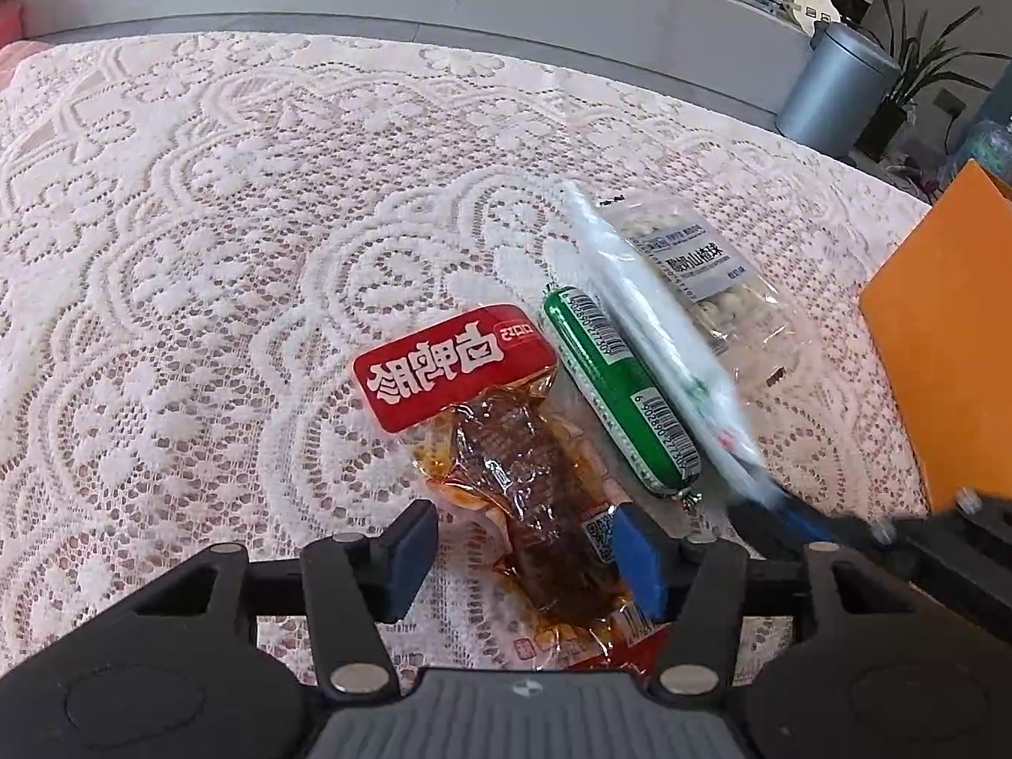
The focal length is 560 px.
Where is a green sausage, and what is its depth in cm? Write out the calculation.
Pixel: (619, 392)
Endpoints: (552, 284), (684, 489)
Size in the image = √((684 − 552)² + (489 − 284)²) = 244 px
Real size ≈ 8.5 cm
Distance from the camera = focal length × real size ÷ size in the image = 560 × 8.5 ÷ 244 = 19.5 cm
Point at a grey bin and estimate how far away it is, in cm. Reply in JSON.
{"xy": [833, 84], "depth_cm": 123.1}
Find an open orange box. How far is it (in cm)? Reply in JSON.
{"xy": [990, 362], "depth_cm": 19.2}
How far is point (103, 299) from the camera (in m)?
0.179
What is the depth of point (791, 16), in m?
1.281
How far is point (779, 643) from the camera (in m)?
0.170
